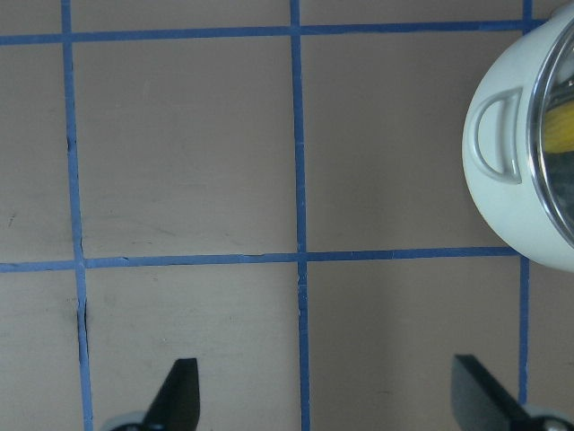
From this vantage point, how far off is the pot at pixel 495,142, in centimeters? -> 33.6 centimeters
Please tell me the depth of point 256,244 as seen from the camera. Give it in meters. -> 0.446 meters
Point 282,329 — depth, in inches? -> 17.8 inches
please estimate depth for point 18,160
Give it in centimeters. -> 44.1 centimeters
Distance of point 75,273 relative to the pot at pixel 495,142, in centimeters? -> 43.2 centimeters
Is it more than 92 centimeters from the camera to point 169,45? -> no
